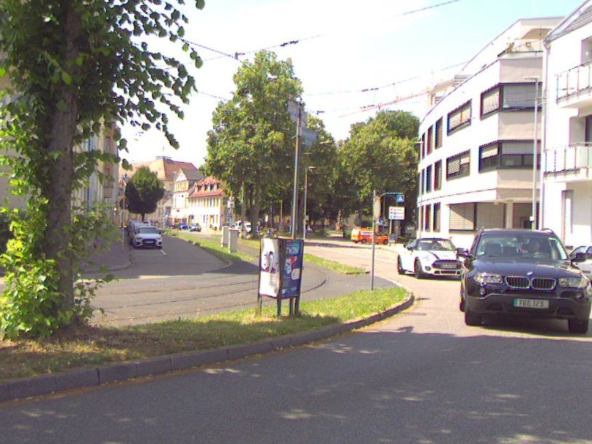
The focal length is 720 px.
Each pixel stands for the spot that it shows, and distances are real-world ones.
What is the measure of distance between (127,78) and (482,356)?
535 cm

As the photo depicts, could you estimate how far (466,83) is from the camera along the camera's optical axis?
156 ft

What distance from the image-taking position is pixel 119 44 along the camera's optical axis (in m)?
8.44

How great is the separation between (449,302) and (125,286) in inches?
291

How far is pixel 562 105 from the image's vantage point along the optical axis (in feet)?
115

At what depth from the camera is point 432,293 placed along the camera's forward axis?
18.6 meters

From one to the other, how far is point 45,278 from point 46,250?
360 millimetres

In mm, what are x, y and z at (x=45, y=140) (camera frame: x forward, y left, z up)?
(8180, 2963, 935)

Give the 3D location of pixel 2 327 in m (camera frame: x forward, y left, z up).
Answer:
(8.10, 3.47, -1.21)

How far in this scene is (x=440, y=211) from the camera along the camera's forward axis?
54029 mm

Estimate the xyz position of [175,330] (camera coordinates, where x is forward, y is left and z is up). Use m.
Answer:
(8.61, 1.46, -1.26)

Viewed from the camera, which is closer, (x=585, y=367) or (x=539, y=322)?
(x=585, y=367)

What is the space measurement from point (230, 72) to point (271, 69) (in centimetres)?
396

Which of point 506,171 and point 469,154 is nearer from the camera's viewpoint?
point 506,171

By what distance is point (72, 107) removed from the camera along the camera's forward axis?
8441 millimetres

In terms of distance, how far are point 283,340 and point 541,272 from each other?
4986 millimetres

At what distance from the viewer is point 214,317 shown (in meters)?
10.6

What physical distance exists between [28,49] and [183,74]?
1834 mm

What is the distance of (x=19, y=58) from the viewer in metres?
7.93

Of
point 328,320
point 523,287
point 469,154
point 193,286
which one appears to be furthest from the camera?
point 469,154

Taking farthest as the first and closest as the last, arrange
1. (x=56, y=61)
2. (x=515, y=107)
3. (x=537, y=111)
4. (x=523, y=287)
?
1. (x=515, y=107)
2. (x=537, y=111)
3. (x=523, y=287)
4. (x=56, y=61)

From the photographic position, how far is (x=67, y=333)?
26.3 ft

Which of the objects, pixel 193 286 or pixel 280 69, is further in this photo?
pixel 280 69
